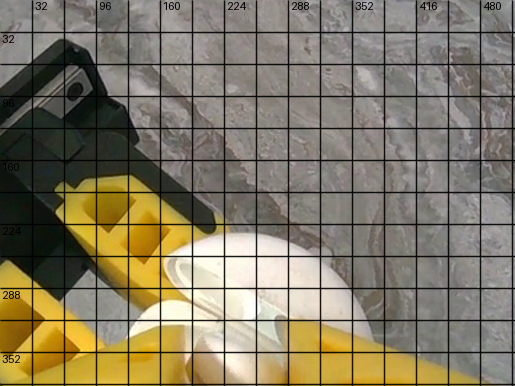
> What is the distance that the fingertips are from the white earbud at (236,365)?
5 mm
